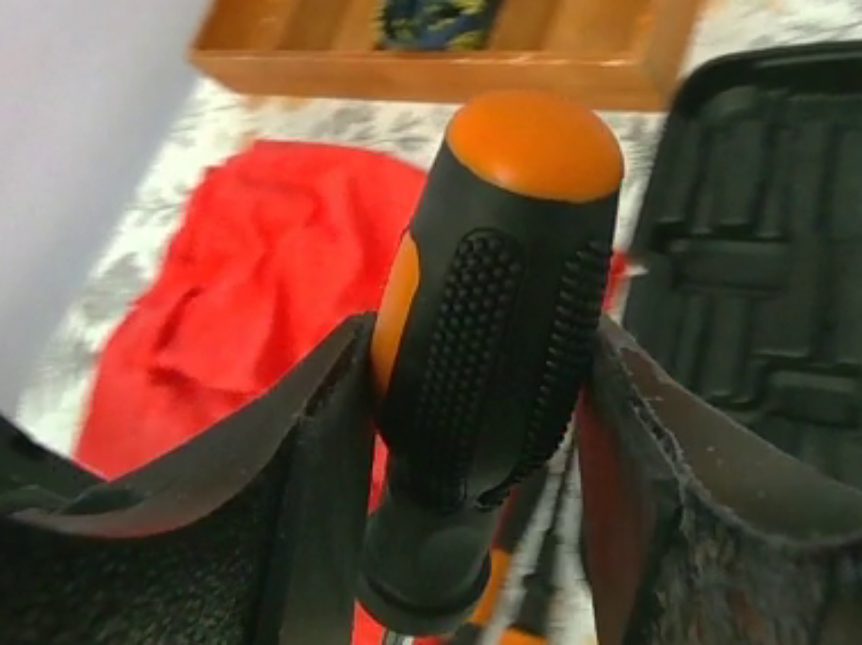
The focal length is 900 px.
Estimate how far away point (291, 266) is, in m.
0.499
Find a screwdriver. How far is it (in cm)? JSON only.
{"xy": [511, 181], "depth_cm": 11.0}
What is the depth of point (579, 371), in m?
0.123
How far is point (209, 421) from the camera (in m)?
0.491
